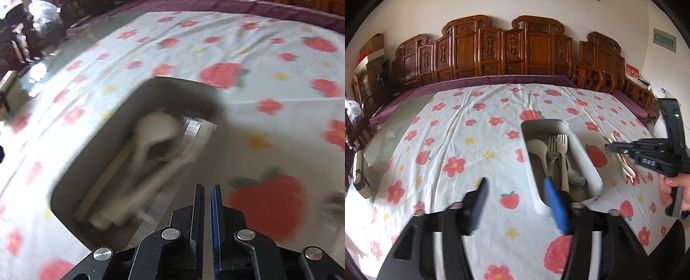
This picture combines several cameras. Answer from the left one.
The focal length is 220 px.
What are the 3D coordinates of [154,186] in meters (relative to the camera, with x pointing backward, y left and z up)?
(-0.213, 0.018, -0.046)

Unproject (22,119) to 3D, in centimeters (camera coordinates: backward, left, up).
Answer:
(-42.6, 36.3, 4.7)

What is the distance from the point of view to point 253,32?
42.0 centimetres

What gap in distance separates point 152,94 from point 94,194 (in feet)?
0.48

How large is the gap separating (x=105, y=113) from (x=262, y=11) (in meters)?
0.84

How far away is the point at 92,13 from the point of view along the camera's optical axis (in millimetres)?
1407

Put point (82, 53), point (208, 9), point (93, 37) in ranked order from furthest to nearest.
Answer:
point (208, 9)
point (93, 37)
point (82, 53)

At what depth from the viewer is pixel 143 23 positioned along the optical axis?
61.0 centimetres

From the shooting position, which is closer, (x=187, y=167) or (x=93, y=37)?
(x=187, y=167)

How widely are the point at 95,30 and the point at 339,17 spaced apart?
3.436 feet

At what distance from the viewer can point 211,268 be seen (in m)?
0.16

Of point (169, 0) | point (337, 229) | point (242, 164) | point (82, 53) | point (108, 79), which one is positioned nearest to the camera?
point (337, 229)

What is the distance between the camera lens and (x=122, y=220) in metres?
0.20

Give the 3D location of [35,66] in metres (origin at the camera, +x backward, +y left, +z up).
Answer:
(-0.670, 0.532, 0.269)

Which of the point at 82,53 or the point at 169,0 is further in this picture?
the point at 169,0

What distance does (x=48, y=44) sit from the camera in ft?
4.63

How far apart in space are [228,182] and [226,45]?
300 millimetres

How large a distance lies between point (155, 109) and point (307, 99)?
0.709 feet

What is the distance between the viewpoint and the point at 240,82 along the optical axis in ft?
1.02

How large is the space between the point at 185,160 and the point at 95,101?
23.0 cm

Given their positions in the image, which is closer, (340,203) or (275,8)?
(340,203)

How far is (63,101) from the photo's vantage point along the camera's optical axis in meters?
0.41

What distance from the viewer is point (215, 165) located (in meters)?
0.23
